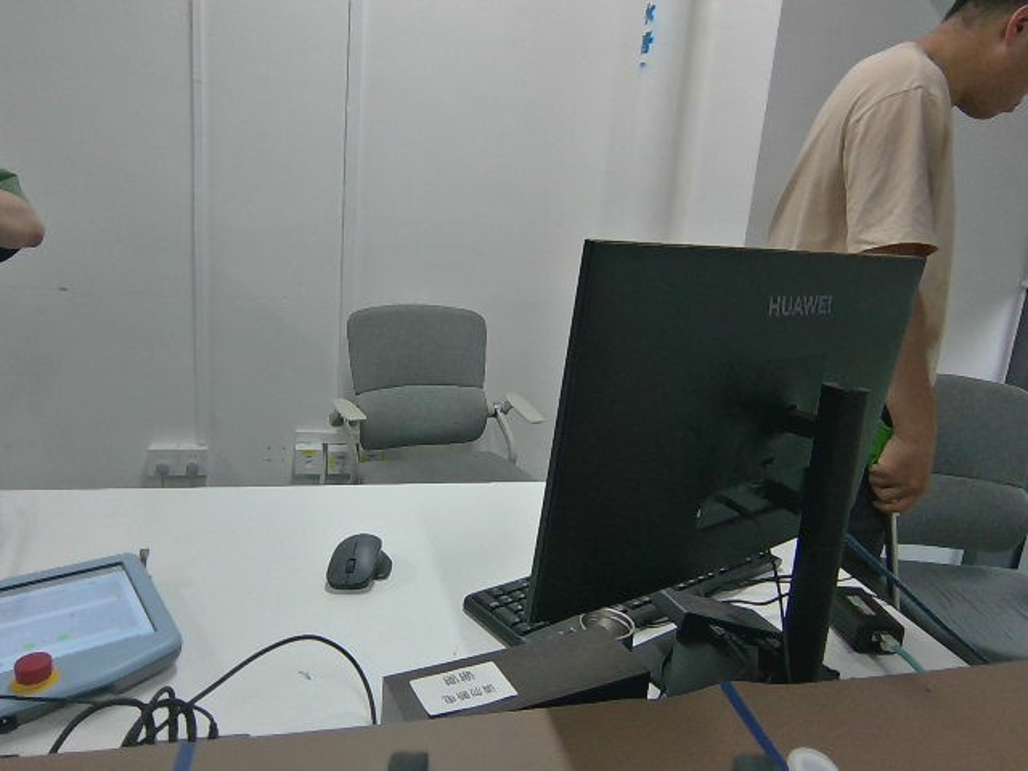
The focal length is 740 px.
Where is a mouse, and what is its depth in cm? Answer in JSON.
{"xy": [358, 562], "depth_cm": 90.4}
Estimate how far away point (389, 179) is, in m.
2.279
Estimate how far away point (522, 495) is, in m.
1.215
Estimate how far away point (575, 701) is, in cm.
63.9
